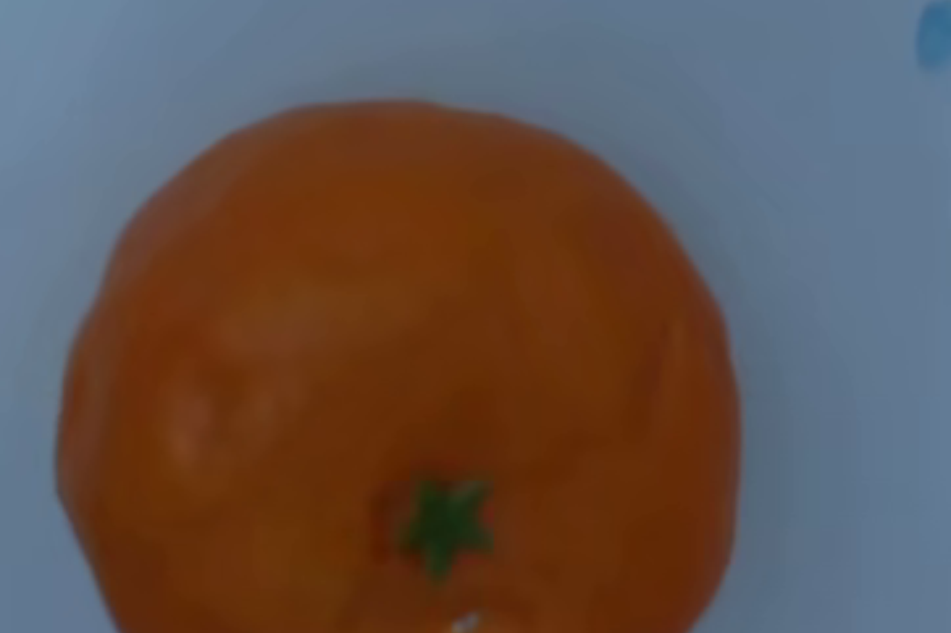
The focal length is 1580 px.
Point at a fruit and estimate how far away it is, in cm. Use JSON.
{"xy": [398, 432], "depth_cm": 16.0}
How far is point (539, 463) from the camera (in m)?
0.163
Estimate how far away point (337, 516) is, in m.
0.161
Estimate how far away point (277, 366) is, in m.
0.158
